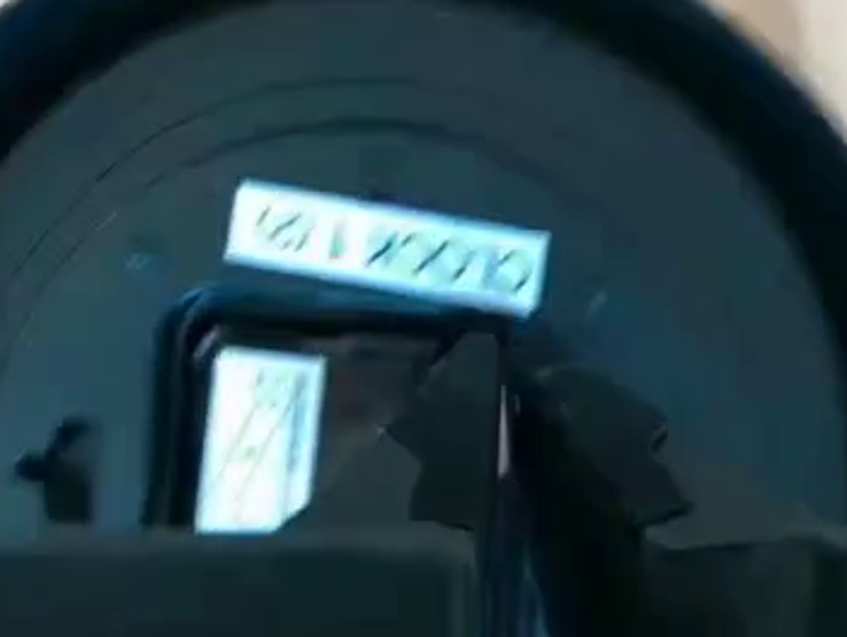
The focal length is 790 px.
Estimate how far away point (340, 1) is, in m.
0.145
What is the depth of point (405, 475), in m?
0.066
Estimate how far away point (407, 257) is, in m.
0.132
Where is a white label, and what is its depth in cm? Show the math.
Pixel: (267, 383)
Edge pixels: (204, 437), (314, 450)
Size in pixels = sqrt((314 - 204)^2 + (450 - 437)^2) = 111 px
True size: about 1.8 cm
Distance = focal length * true size / size in pixels = 790 * 1.8 / 111 = 12.8 cm
